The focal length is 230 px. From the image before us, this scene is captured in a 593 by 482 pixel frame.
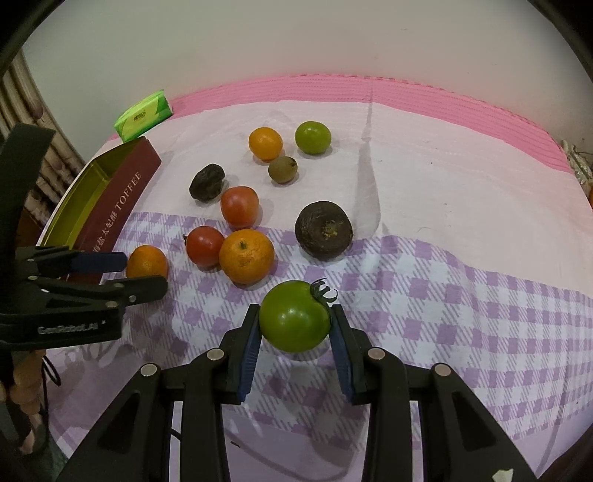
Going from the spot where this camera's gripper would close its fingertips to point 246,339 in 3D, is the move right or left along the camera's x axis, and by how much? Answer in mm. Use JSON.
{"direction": "left", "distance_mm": 22}

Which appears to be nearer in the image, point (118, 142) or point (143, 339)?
point (143, 339)

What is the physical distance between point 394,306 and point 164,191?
0.27 meters

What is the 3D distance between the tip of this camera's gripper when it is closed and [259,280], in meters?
0.05

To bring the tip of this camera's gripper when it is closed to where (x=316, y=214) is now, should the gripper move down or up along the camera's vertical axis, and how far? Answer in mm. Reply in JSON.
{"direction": "up", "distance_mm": 60}

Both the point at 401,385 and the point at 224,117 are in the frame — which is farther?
the point at 224,117

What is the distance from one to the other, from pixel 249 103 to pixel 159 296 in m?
0.34

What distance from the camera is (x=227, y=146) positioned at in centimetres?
26.0

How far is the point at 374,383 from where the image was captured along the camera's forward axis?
65mm

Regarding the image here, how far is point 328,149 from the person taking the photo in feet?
0.74

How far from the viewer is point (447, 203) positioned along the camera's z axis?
0.567 ft

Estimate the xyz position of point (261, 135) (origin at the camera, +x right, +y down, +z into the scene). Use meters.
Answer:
(-0.036, -0.116, 0.209)

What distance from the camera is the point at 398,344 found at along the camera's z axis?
118 mm

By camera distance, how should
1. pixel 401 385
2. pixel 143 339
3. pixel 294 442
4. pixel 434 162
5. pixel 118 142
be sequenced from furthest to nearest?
pixel 118 142
pixel 434 162
pixel 143 339
pixel 294 442
pixel 401 385

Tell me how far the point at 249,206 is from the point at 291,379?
0.417 ft

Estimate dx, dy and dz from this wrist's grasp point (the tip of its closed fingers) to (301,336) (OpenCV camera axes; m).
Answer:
(0.001, 0.002, -0.030)

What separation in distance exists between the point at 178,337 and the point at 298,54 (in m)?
0.51

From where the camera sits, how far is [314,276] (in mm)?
158

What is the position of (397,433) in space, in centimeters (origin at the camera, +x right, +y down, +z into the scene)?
(2.6, 4.7, 4.0)

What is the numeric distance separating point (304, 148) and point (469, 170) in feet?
0.61

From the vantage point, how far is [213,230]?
0.16 meters

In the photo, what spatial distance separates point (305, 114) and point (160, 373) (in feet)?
1.05

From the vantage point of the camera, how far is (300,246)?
0.563ft

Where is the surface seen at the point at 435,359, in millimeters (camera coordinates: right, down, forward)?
(86, 68, 111)

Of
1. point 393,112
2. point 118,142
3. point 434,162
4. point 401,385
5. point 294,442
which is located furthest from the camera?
point 118,142

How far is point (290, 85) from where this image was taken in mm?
347

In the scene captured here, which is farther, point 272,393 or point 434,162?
point 434,162
